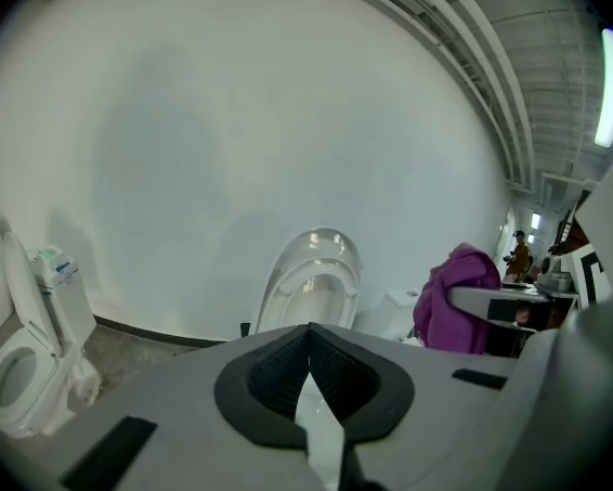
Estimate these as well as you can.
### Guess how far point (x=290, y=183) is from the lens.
about 31.1 inches

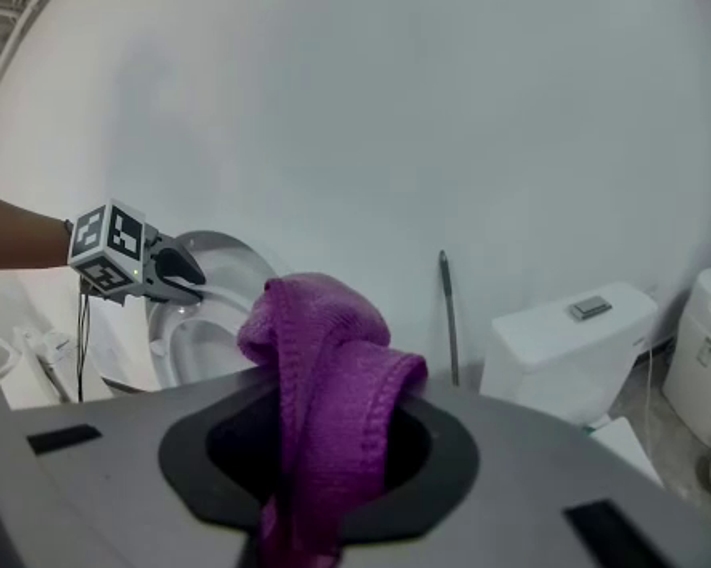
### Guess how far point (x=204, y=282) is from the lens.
about 13.9 inches

